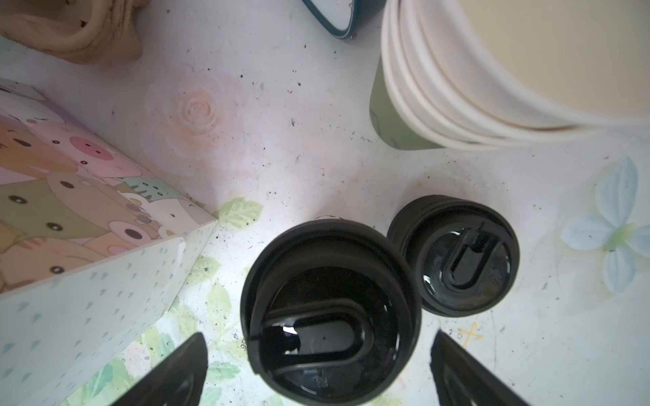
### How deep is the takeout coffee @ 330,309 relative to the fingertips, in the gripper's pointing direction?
7 mm

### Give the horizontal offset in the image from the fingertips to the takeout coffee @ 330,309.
right by 6 mm

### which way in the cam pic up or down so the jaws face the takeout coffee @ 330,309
up

